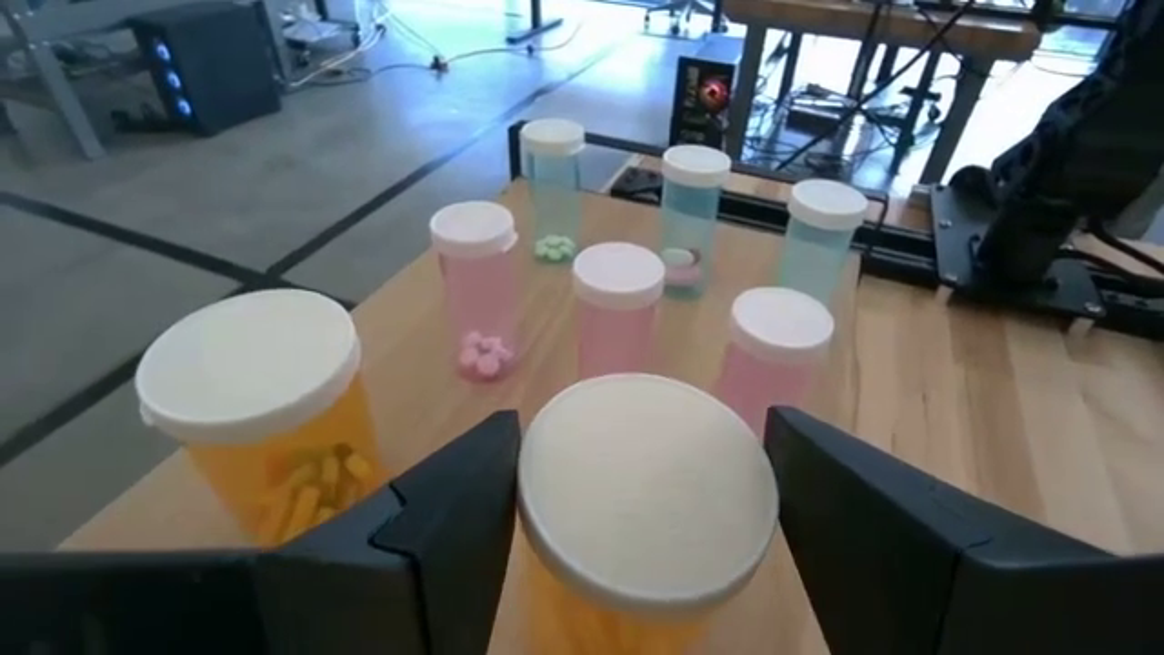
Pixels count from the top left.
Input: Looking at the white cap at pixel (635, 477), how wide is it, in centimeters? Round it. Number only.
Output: 4
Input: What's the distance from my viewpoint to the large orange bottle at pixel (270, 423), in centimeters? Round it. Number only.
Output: 12
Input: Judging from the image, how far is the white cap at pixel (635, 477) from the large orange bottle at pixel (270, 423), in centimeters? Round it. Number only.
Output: 8
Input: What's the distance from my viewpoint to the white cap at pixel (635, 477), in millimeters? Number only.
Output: 98
